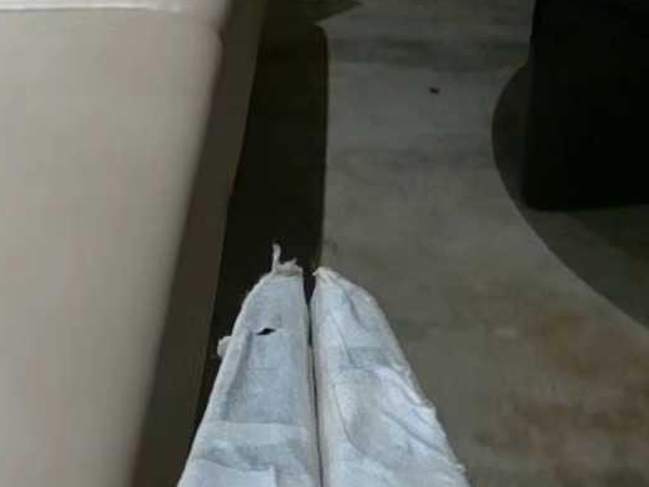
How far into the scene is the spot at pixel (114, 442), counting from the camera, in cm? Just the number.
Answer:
37.6
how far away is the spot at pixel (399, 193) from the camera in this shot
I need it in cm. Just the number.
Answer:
129.8
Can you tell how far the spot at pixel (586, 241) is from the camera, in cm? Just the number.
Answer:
123.1
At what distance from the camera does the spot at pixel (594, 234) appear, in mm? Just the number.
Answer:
1248
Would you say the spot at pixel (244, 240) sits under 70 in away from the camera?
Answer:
Yep.
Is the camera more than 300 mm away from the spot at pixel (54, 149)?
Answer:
Yep.
